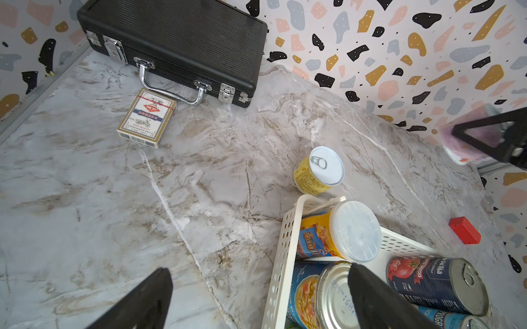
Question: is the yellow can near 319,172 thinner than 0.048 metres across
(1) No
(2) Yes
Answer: 1

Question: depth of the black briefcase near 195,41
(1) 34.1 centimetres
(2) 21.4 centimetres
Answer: 1

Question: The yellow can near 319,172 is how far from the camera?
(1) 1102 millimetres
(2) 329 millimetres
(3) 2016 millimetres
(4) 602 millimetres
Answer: 2

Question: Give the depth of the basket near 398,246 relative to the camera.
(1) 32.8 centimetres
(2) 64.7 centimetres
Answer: 1

